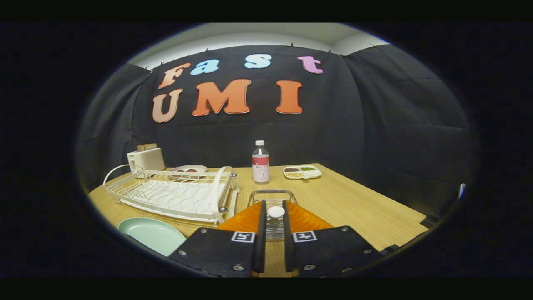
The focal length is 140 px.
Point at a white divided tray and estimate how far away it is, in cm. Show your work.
Position in the image: (302, 171)
Endpoints: (283, 173), (321, 171)
Size in pixels = √((321 − 283)² + (173 − 171)²) = 38 px
True size ≈ 16.4 cm
Depth = focal length × true size ÷ size in pixels = 140 × 16.4 ÷ 38 = 60.4 cm
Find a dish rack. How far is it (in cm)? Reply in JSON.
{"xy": [175, 195], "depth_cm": 33.2}
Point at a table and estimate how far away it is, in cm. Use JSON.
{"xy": [358, 208], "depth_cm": 25.6}
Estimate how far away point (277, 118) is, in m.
0.723
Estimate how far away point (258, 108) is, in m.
0.704
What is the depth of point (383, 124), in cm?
57.2
